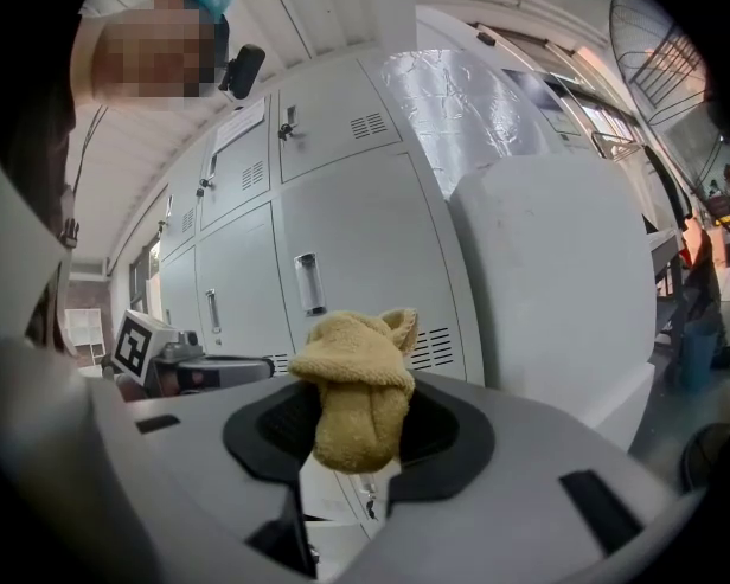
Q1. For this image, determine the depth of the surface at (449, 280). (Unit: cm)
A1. Approximately 27.2 cm.

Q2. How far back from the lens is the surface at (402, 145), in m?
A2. Approximately 0.283 m.

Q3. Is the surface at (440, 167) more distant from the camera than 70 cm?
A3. No.

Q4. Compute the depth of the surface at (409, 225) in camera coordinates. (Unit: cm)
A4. Approximately 28.2 cm.

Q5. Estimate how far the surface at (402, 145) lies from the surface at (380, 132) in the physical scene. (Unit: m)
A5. Approximately 0.059 m.

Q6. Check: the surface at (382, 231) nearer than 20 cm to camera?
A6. No.

